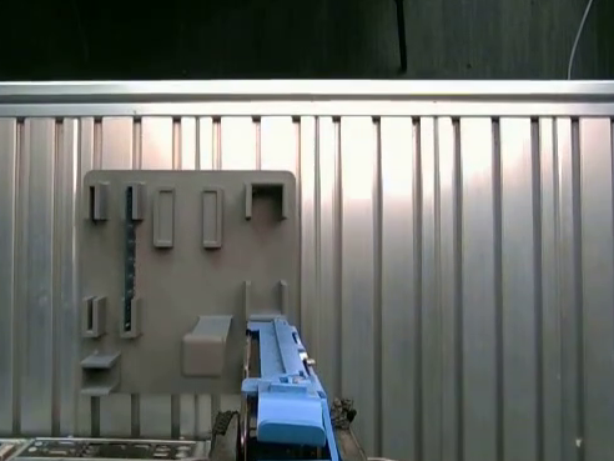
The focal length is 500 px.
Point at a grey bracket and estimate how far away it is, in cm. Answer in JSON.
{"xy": [199, 265], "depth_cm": 47.6}
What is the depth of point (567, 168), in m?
0.487
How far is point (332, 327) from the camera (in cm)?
48.5
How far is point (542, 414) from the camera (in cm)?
48.0
